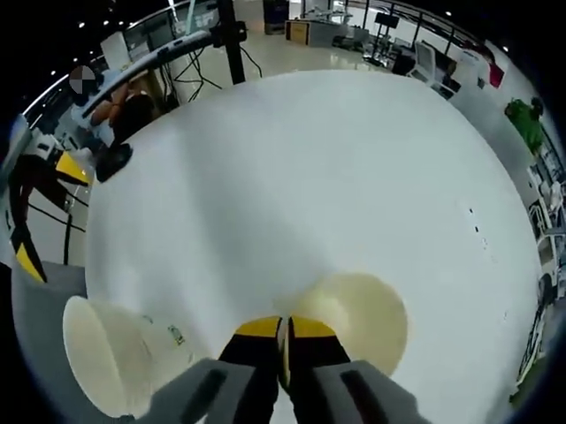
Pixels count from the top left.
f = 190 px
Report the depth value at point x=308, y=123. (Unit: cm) Roughly 24.6 cm from the viewpoint.
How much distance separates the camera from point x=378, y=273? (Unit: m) 0.162 m, roughly.
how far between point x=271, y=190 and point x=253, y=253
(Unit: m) My estimate is 0.072 m.
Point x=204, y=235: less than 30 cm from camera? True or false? True
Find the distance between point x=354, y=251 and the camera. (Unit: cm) Around 17.0 cm.
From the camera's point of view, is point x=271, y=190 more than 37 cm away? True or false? False
